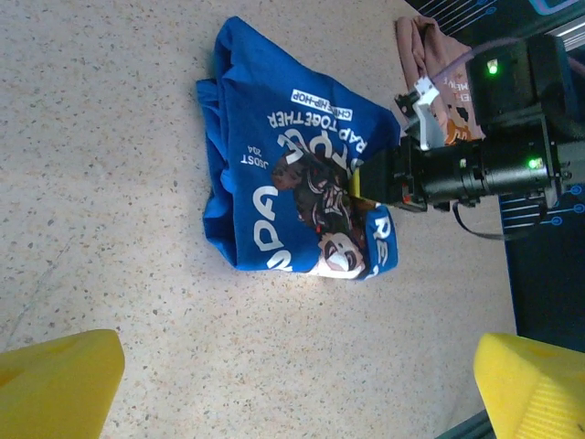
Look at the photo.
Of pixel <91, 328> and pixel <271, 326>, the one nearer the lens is pixel <91, 328>.
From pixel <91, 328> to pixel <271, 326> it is fifteen centimetres.
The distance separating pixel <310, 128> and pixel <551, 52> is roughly twenty-one centimetres.
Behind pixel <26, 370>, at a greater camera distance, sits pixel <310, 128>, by thirty centimetres.
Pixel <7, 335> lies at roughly twenty-two centimetres from the camera.
